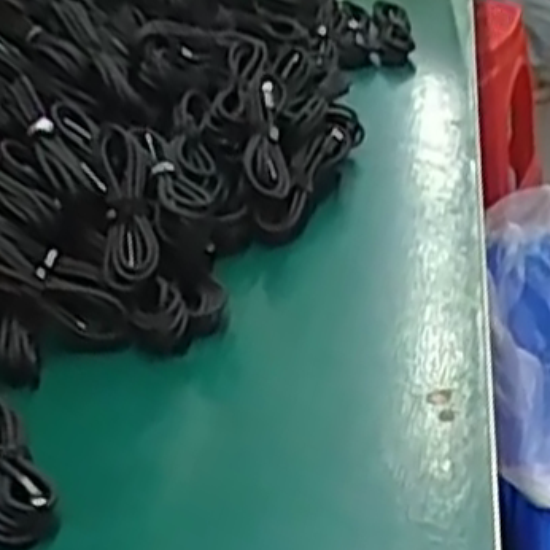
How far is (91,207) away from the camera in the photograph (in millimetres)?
692

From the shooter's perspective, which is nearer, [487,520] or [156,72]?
[487,520]

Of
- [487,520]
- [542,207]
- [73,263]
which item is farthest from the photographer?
[542,207]

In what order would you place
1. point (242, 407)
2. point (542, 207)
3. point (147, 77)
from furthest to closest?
point (542, 207) > point (147, 77) > point (242, 407)

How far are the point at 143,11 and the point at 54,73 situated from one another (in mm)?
123

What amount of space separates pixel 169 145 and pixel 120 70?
77 mm

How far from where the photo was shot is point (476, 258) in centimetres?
71.7

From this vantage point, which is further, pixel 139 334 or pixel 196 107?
pixel 196 107

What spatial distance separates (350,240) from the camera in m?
0.766

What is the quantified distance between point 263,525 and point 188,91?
37.4 centimetres

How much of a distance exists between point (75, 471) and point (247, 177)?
0.255 metres

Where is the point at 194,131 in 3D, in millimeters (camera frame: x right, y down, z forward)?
(-56, -100, 786)

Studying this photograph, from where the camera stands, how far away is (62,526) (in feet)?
1.800

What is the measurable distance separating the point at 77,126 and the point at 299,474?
0.285 meters

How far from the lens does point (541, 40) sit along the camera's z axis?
94.69 inches

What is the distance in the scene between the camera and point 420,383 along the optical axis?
61.4cm

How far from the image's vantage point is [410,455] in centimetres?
58.0

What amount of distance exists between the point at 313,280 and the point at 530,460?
62.5 centimetres

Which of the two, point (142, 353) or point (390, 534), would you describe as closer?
point (390, 534)

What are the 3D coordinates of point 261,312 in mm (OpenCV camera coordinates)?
(-8, 24, 712)

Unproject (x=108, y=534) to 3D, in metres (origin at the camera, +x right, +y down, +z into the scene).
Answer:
(-0.081, 0.128, 0.544)

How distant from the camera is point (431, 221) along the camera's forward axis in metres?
0.754

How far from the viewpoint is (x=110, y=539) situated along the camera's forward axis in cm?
54.1
